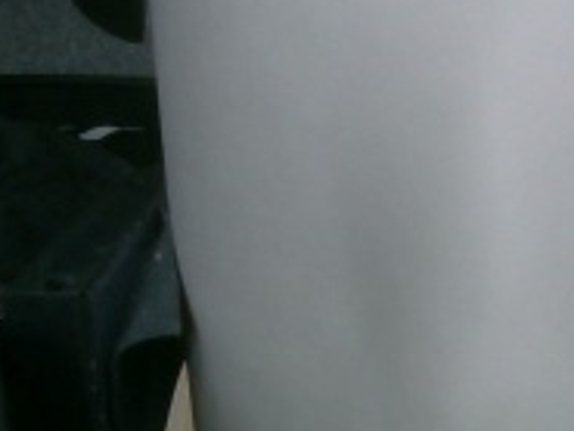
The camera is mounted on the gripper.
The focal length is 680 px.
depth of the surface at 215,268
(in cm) 7.2cm.
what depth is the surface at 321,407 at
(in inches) 2.7in.
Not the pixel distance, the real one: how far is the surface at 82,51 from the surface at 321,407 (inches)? 40.6in.
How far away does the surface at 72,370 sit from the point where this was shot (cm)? 6.7cm.
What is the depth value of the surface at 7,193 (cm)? 32.9cm.
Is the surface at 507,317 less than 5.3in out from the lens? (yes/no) Yes.
